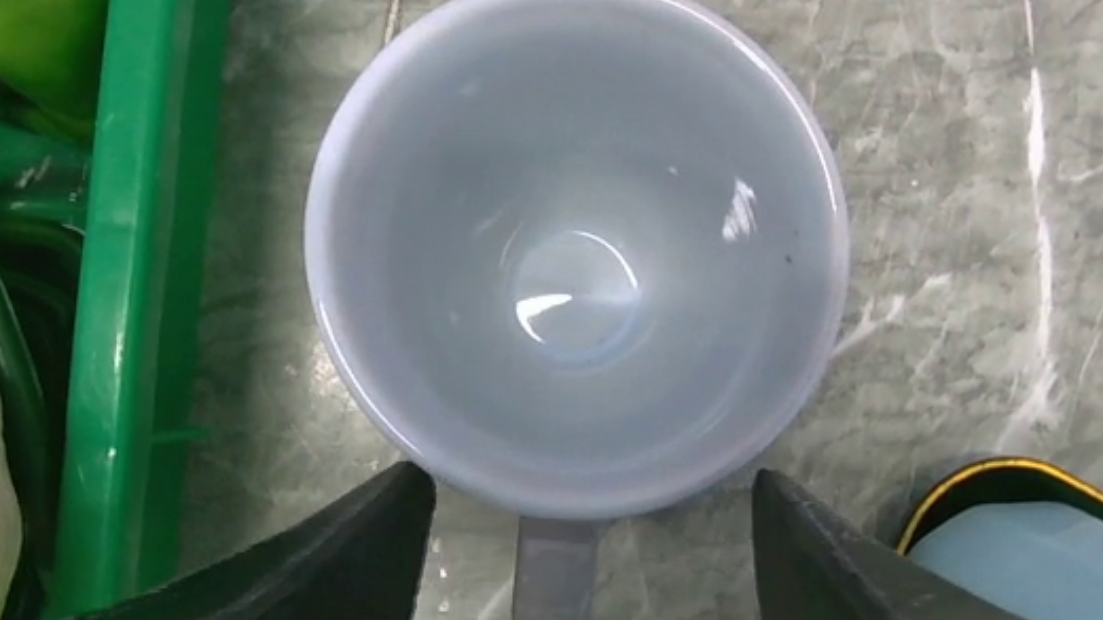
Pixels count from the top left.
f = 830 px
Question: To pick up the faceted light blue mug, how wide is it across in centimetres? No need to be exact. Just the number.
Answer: 8

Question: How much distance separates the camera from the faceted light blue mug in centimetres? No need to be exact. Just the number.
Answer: 20

